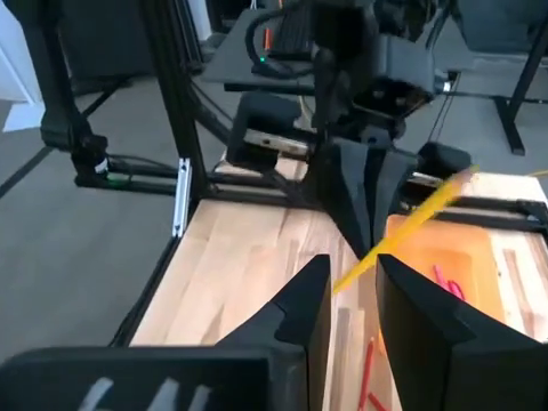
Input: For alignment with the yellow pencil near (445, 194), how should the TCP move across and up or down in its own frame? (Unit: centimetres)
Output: 7.5 cm to the right / 2.8 cm down
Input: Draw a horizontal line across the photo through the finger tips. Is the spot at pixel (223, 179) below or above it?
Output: above
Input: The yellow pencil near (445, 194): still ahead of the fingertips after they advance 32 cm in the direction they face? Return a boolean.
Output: false
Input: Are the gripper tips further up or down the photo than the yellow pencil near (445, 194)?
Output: down
